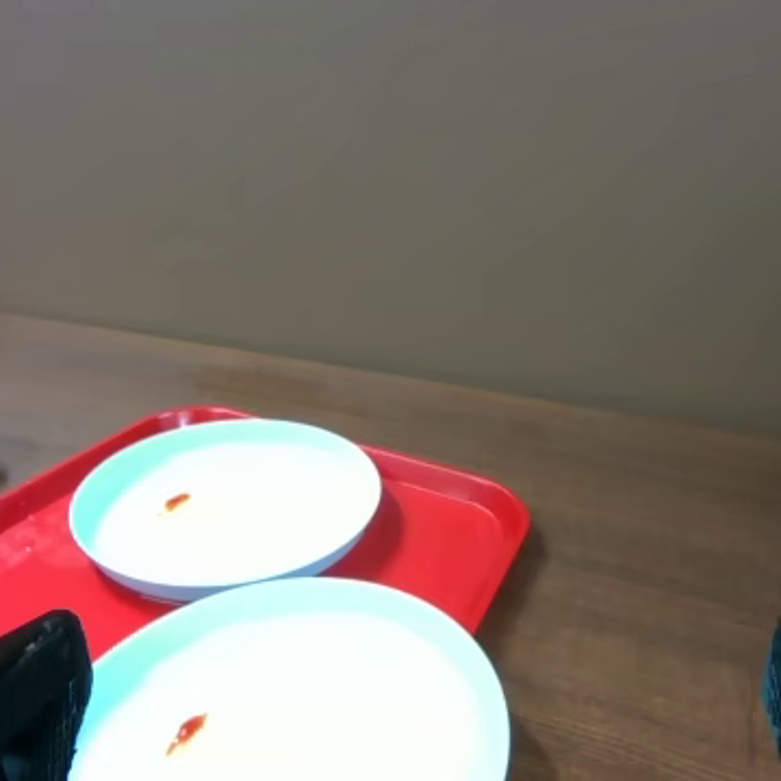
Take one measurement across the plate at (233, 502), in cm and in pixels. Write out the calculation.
Actual size ≈ 17.7 cm
Opposite edges: (74, 537), (376, 474)
Size in the image = √((376 − 74)² + (537 − 474)²) = 309 px
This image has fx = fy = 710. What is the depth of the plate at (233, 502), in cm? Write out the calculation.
Distance from the camera = focal length × actual size / size in the image = 710 × 17.7 / 309 = 40.7 cm
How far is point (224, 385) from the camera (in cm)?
62.7
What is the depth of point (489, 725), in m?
0.275
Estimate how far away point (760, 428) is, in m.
0.599
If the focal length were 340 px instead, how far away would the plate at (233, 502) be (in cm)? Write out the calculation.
Distance from the camera = focal length × actual size / size in the image = 340 × 17.7 / 309 = 19.5 cm
